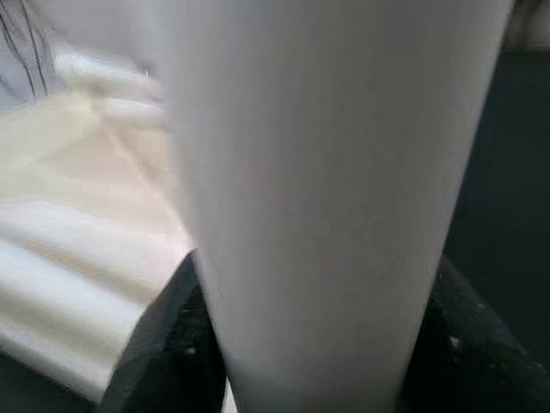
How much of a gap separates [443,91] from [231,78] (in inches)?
1.15

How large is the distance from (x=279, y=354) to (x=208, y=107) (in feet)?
0.133

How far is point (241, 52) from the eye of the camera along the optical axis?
0.046 meters

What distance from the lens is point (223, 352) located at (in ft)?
0.208

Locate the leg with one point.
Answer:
[335,198]

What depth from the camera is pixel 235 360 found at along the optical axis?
62 mm

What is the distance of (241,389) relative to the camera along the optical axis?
0.064 m

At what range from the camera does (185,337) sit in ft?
0.186

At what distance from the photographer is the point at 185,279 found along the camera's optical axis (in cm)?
6.7

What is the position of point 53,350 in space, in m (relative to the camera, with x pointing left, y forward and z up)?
(0.102, 0.158, -0.068)

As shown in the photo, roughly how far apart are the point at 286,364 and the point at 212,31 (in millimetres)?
51

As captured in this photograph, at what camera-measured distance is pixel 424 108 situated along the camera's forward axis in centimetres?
4.8

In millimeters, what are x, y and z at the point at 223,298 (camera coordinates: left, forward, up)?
(8, 57, -16)

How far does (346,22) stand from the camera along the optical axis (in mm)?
42
